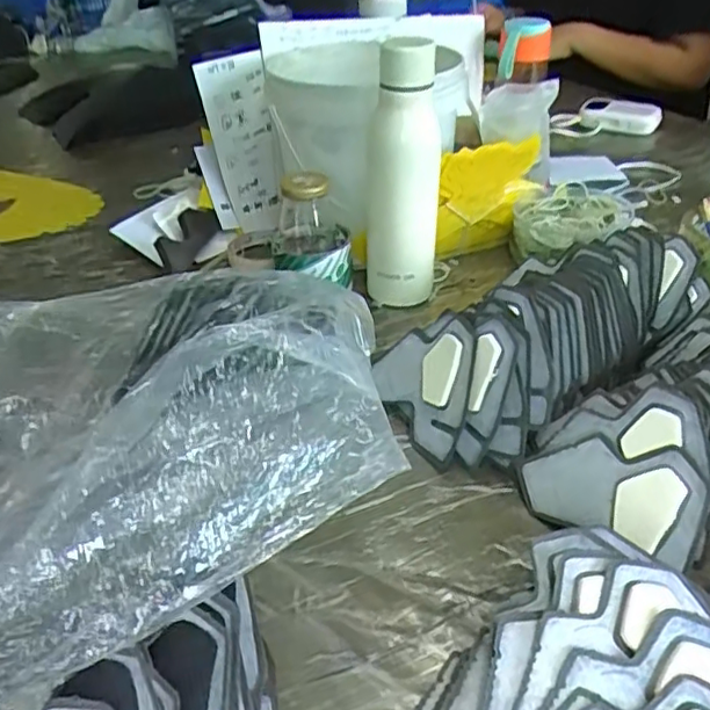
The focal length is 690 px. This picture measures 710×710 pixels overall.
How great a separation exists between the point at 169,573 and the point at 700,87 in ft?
4.946

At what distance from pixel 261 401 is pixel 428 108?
38.2cm

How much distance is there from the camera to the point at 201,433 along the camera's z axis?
366 mm

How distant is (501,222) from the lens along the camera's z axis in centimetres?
80.1

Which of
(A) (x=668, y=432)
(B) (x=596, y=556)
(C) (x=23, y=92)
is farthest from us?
(C) (x=23, y=92)

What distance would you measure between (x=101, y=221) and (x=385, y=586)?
2.119 ft

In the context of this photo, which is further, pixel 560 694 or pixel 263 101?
pixel 263 101

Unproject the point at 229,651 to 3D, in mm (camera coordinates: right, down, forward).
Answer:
(-64, 152, 355)

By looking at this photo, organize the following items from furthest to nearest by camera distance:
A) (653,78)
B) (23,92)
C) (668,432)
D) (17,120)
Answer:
(653,78)
(23,92)
(17,120)
(668,432)

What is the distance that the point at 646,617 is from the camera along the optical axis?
0.355 m

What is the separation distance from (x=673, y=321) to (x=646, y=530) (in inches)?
9.49

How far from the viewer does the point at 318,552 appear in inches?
17.80

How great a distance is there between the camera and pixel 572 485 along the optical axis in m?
0.468

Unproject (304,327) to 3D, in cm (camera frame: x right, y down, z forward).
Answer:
(-3.1, -1.7, 43.2)

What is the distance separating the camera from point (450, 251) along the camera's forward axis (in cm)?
79.2

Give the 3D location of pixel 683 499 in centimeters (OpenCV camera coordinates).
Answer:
(19.7, 8.7, 41.6)

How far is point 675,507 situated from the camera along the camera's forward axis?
417 mm

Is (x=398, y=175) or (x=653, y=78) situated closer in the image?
(x=398, y=175)

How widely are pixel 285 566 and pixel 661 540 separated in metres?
0.229

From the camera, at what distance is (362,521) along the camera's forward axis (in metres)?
0.475

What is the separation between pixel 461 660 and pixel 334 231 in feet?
1.551

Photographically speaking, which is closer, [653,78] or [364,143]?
[364,143]

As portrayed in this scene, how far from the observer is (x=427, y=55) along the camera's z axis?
0.616m
